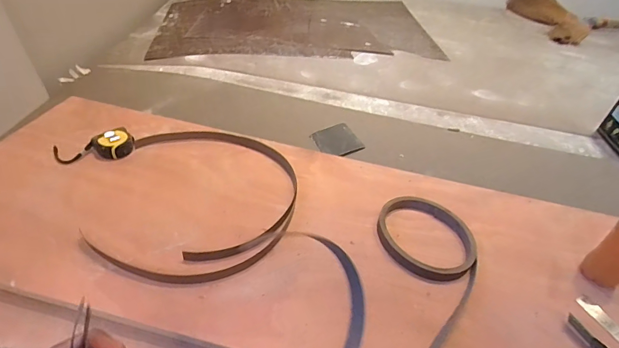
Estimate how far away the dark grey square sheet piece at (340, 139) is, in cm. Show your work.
Endpoints: (309, 136), (364, 147)
Real span ≈ 13.9 cm
Span in pixels = √((364 − 309)² + (147 − 136)²) = 56 px
Focal length ≈ 370 px
Distance from the camera = focal length × real span ÷ span in pixels = 370 × 13.9 ÷ 56 = 91.8 cm
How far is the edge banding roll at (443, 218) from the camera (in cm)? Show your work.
Endpoints: (379, 239), (474, 239)
Real span ≈ 17.1 cm
Span in pixels = 474 − 379 = 95 px
Distance from the camera = focal length × real span ÷ span in pixels = 370 × 17.1 ÷ 95 = 66.6 cm
